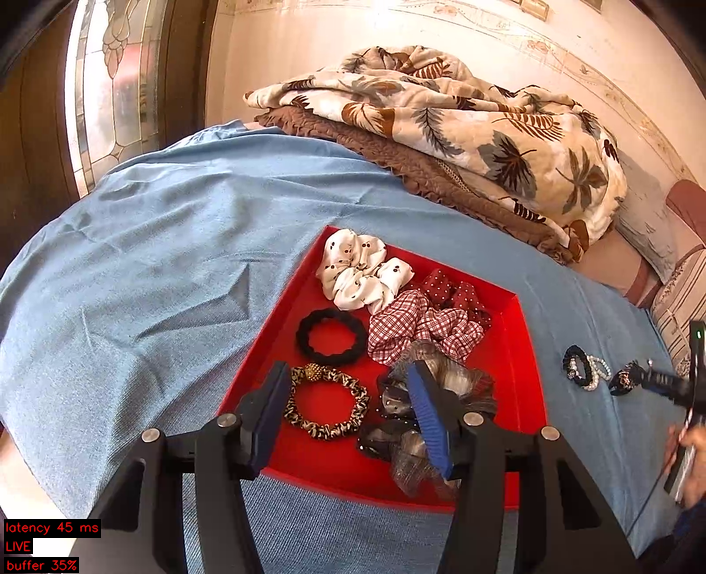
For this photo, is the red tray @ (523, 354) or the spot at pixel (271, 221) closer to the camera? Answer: The red tray @ (523, 354)
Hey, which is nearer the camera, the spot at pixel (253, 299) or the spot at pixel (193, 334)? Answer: The spot at pixel (193, 334)
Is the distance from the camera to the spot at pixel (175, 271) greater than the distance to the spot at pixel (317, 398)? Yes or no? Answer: Yes
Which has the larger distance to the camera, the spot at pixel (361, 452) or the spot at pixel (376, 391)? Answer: The spot at pixel (376, 391)
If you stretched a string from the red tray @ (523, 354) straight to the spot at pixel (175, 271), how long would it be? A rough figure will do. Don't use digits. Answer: Three hundred sixty-two millimetres
